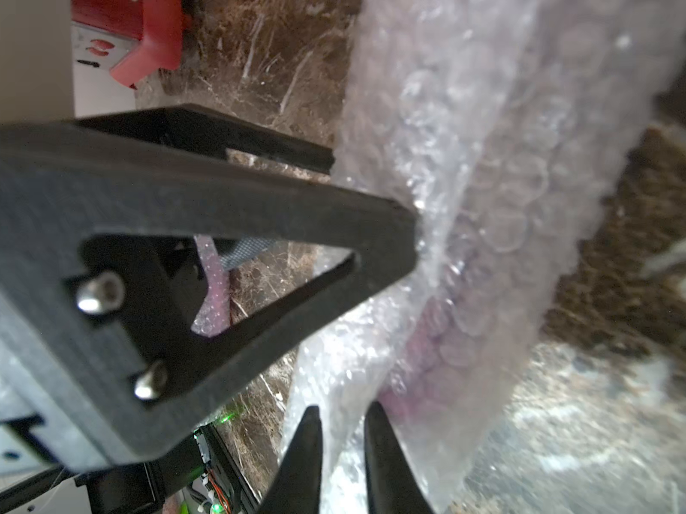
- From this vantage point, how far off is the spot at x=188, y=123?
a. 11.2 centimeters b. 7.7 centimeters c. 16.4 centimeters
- a
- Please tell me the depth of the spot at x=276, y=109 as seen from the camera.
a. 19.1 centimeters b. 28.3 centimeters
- a
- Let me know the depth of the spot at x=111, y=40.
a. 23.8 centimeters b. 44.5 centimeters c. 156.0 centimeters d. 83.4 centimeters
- a
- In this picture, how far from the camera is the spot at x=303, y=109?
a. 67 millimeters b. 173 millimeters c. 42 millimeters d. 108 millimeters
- b
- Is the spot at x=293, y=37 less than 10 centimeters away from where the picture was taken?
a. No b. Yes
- a
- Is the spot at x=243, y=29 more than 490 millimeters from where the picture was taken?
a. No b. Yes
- a
